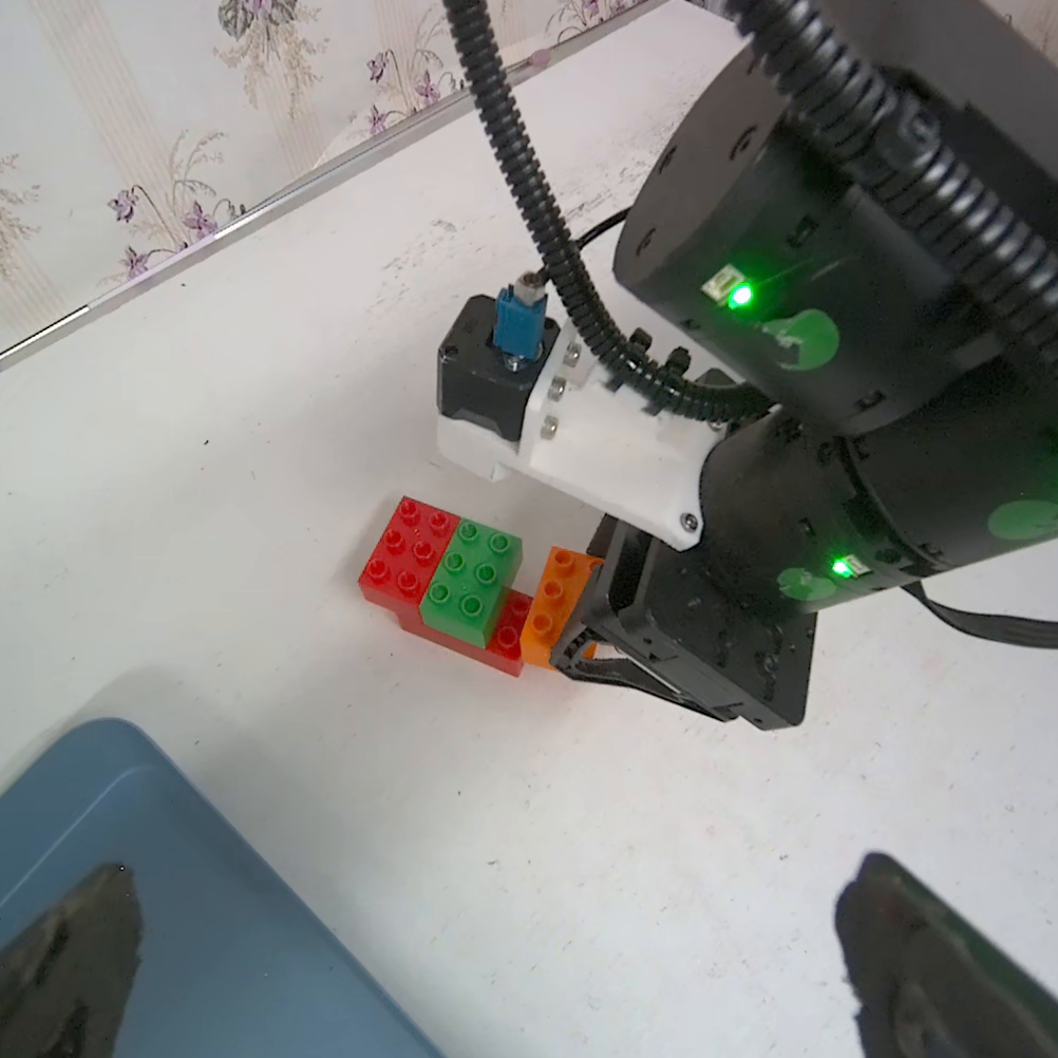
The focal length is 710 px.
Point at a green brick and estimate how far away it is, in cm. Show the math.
Location: (483, 554)
Edges: (450, 635), (494, 529)
Size in the image = √((494 − 450)² + (635 − 529)²) = 115 px
Physical size ≈ 5.0 cm
Distance = focal length × physical size / size in the image = 710 × 5.0 / 115 = 30.9 cm
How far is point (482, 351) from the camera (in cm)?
20.3
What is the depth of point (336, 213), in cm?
53.5
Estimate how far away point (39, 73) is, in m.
0.440
